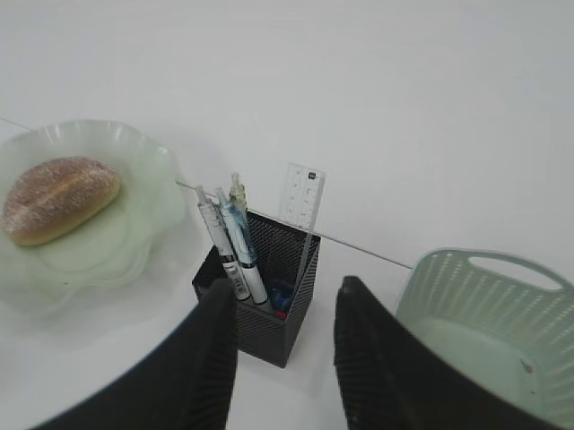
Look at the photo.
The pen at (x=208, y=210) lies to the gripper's left.
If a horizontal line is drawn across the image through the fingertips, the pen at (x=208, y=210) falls above it.
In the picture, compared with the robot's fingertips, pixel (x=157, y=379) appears lower.
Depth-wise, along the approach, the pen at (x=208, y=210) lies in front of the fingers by 7 in.
